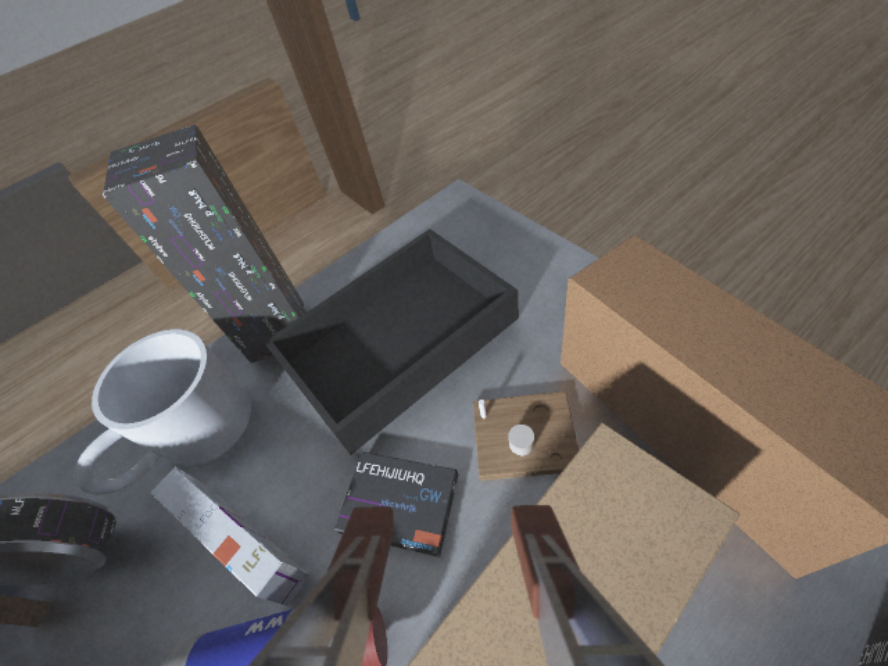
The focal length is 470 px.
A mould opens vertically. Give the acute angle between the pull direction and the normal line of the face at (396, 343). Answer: 0 degrees
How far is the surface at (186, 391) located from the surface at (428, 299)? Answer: 0.21 metres
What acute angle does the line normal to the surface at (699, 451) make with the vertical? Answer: 90 degrees
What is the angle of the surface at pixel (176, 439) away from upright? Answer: 2 degrees
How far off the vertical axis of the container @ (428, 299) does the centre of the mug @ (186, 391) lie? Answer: 0.18 metres
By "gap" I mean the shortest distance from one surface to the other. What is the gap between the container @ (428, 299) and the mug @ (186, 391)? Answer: 0.03 metres
